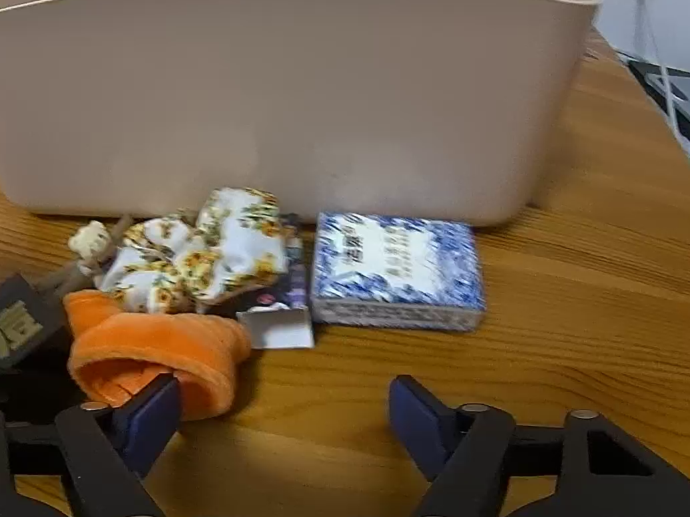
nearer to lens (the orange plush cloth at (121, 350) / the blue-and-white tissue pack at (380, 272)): The orange plush cloth
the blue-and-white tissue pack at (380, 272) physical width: 6.2 centimetres
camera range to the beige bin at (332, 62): 15.2 centimetres
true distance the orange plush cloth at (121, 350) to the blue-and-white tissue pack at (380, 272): 9.3 centimetres
